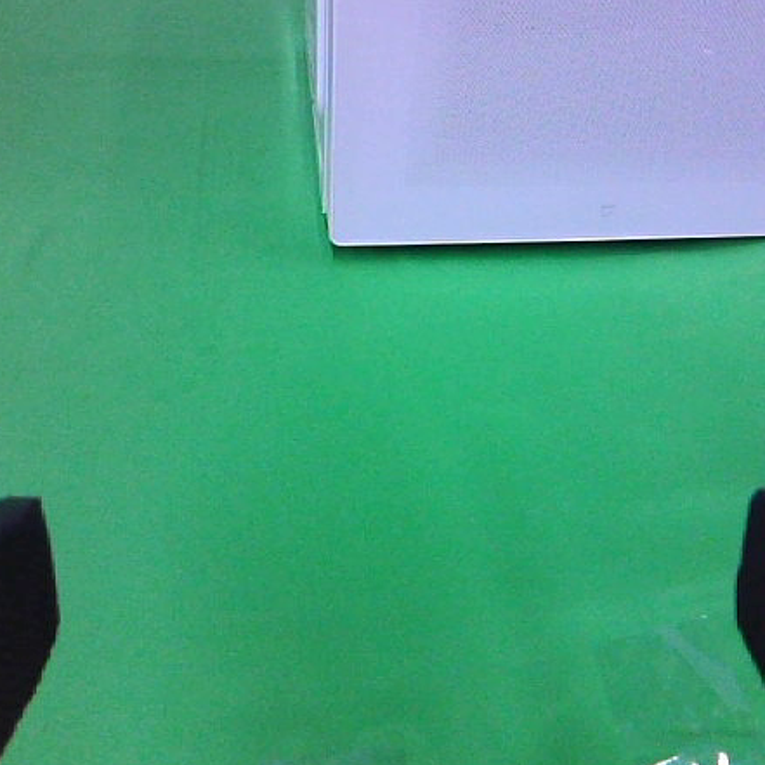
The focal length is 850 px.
Operator: Relative to the TCP, is the microwave seen at (x=505, y=98) off to the right? Yes or no?
Robot: Yes
Operator: The microwave seen at (x=505, y=98): how far in front of the fingers, along the direction the hand points (centimetres)? Use a full sentence.
Robot: Along where the gripper points, the separation between its tips and the microwave seen at (x=505, y=98) is 38.5 cm.
Operator: In the wrist camera, up or down from the end effector centerline, how far is the microwave seen at (x=505, y=98) (centimetres)? Use a full sentence.
Robot: Looking through the wrist camera, the vertical separation between the gripper's forward line and the microwave seen at (x=505, y=98) is 2.6 cm up.
